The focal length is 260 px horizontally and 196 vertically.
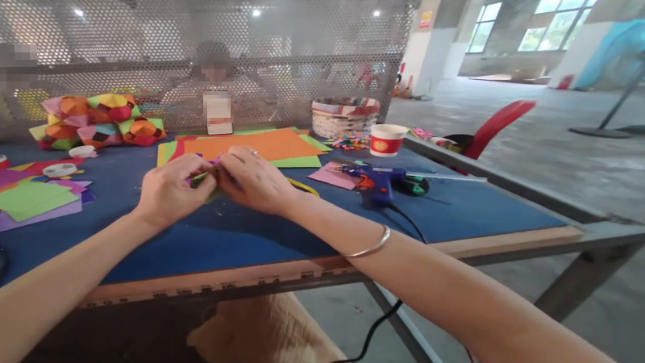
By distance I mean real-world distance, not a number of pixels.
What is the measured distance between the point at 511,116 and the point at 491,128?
90 mm

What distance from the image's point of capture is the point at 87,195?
35.9 centimetres

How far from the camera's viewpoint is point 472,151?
4.311 ft

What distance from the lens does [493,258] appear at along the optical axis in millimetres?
394

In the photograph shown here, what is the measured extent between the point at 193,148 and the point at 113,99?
0.244 metres

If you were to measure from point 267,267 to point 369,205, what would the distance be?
0.198 meters

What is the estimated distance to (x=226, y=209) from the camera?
1.213 ft

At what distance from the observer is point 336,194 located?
0.444 metres

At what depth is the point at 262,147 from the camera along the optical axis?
23.08 inches

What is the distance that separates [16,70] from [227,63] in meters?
0.911

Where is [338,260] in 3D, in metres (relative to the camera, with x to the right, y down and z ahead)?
(0.014, 0.112, 0.318)

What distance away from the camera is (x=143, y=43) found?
15.076 feet

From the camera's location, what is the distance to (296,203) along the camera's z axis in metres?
0.317

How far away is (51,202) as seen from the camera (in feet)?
1.072

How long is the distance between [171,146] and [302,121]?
1.455ft

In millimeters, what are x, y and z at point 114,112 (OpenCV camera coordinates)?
(-484, -207, 482)

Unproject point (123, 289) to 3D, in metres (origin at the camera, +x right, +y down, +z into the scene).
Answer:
(-0.196, 0.145, 0.240)
